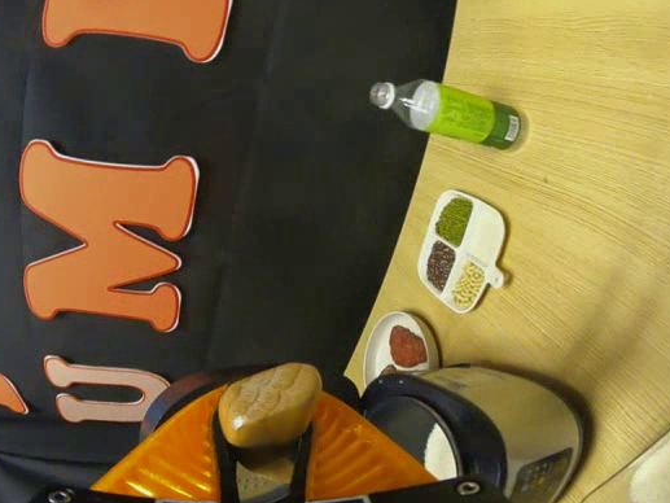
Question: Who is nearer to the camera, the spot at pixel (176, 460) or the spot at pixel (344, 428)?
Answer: spot at pixel (176, 460)

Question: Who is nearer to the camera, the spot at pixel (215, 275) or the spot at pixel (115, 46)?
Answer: spot at pixel (115, 46)

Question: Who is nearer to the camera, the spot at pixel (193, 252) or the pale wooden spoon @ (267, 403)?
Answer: pale wooden spoon @ (267, 403)

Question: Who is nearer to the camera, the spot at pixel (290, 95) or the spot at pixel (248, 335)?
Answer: spot at pixel (290, 95)

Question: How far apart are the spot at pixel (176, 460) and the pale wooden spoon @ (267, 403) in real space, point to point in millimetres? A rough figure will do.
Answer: 31

